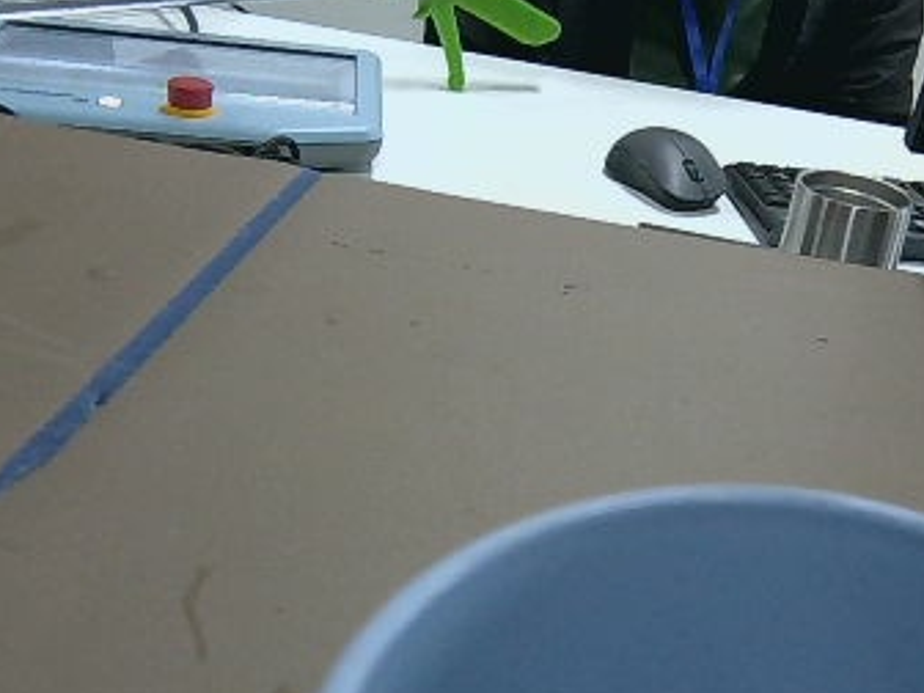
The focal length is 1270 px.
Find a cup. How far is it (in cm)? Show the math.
Pixel: (842, 215)
Edge pixels: (791, 207), (905, 229)
Size in the image = √((905 − 791)² + (229 − 207)²) = 116 px
Actual size ≈ 5.4 cm
Depth = focal length × actual size / size in the image = 1270 × 5.4 / 116 = 59.1 cm
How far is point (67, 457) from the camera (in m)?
0.34
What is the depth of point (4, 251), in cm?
44.4
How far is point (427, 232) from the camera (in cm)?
52.4
